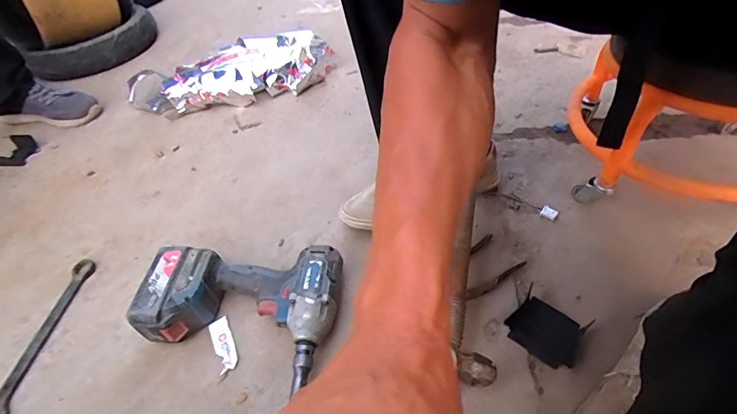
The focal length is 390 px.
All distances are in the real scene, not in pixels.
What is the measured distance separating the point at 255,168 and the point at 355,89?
305mm

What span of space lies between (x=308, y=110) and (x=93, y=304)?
528 millimetres

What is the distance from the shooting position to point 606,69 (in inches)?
25.57

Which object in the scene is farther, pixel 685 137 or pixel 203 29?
pixel 203 29

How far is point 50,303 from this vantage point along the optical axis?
57.2cm

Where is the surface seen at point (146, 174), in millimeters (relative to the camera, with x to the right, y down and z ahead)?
(-432, -63, 757)

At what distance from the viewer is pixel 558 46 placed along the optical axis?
0.921 metres

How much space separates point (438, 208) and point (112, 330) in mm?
519

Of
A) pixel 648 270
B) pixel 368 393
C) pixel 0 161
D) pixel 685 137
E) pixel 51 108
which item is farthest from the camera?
pixel 51 108

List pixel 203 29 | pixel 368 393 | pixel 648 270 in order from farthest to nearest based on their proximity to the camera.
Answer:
pixel 203 29
pixel 648 270
pixel 368 393

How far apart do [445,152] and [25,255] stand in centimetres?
72.3

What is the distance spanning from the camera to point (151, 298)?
1.529 ft

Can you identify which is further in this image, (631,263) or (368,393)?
(631,263)

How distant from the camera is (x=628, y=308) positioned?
47.3 cm

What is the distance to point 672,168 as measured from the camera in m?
0.668

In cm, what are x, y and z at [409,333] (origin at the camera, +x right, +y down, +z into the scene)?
(2.1, 6.5, 20.1)

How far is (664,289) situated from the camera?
48.1 cm

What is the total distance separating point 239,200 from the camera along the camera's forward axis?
0.672 metres

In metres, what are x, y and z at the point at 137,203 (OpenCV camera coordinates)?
(-0.419, -0.007, 0.705)

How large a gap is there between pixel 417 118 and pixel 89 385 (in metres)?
0.510

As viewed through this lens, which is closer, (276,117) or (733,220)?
(733,220)

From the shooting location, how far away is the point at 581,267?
524mm

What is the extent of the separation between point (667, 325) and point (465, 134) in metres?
0.277
